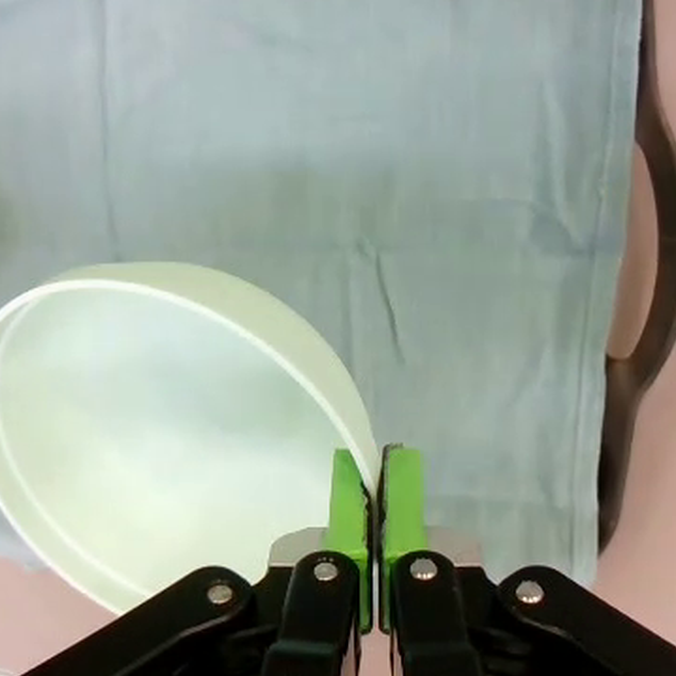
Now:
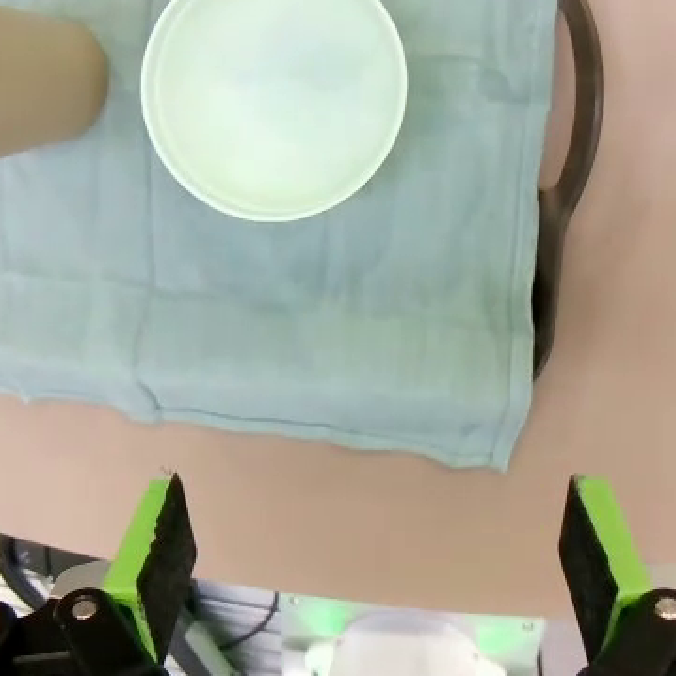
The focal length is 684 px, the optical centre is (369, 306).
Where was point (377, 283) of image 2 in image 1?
hidden
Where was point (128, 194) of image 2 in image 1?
hidden
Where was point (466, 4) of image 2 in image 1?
[514, 134]
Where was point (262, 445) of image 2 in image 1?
hidden
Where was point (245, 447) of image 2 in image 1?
hidden
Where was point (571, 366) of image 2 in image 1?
[630, 520]
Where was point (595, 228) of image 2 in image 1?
[663, 383]
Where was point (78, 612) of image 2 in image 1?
on the gripper
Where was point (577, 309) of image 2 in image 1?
[638, 466]
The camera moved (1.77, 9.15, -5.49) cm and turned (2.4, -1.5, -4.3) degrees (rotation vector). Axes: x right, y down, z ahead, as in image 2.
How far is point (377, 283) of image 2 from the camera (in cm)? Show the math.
In image 1: hidden, so can't triangulate
Depth by eye ~ 33.7 cm
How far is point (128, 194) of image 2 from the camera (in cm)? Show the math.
In image 1: hidden, so can't triangulate
Depth by eye ~ 34.4 cm
